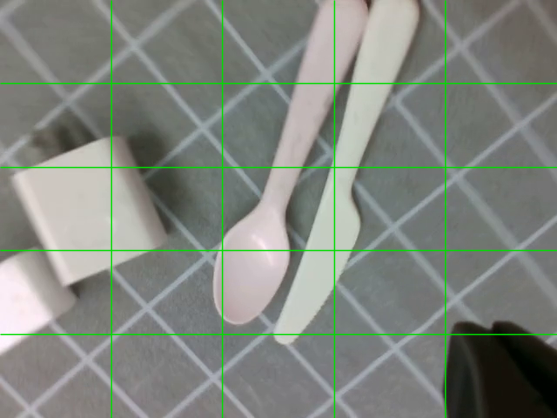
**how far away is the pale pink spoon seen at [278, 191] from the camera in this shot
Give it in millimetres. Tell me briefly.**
I'd estimate 250 mm.

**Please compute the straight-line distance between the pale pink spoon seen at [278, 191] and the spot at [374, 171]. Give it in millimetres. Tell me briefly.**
About 52 mm apart.

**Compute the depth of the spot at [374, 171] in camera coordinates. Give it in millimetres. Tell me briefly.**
It's about 265 mm away.

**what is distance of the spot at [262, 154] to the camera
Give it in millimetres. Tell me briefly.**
255 mm, roughly.

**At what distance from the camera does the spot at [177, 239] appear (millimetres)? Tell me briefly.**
About 260 mm from the camera.

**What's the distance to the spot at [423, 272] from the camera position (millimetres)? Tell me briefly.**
It's roughly 273 mm from the lens.

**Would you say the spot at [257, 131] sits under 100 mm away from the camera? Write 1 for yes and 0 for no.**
0

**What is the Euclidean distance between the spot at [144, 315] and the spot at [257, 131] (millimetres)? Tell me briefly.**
Close to 108 mm.

